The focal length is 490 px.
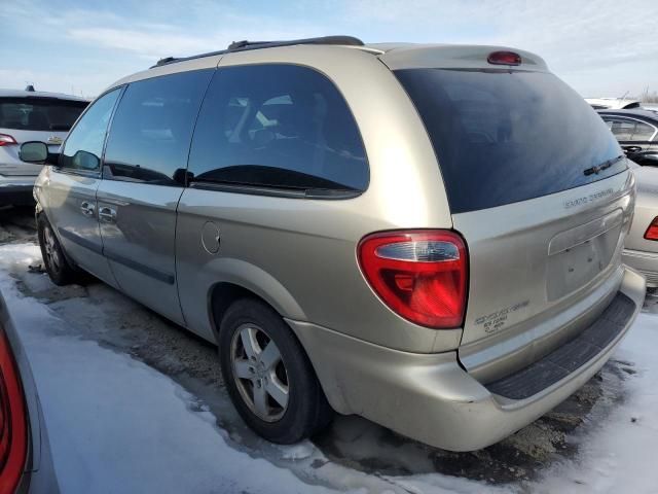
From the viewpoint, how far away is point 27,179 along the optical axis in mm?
6340

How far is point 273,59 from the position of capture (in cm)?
220

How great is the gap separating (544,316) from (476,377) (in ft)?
1.53

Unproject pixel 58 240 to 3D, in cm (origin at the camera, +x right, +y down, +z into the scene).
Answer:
(-228, -6, 414)

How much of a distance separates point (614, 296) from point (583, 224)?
28.7 inches

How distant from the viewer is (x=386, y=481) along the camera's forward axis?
6.74ft

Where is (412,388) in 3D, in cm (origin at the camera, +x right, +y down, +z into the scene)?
(28, 47, 164)

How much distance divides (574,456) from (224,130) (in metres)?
2.20

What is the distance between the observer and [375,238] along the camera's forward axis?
64.8 inches

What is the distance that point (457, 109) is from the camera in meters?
1.84

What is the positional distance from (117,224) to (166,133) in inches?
28.7

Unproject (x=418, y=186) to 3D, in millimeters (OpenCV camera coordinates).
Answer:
(297, -199, 1627)

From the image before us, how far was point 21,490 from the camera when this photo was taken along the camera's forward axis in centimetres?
107

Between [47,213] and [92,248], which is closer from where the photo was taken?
[92,248]

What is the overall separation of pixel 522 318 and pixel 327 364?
0.76m

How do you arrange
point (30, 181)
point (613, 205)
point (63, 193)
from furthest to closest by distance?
1. point (30, 181)
2. point (63, 193)
3. point (613, 205)

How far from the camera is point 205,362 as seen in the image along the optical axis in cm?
305

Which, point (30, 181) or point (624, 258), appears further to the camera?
point (30, 181)

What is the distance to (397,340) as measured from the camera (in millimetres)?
1653

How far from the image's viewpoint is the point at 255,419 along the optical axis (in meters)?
2.35

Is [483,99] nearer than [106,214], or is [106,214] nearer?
[483,99]

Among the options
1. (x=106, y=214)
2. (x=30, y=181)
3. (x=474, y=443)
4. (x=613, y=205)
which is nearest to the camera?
(x=474, y=443)

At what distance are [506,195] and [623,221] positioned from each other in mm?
1056
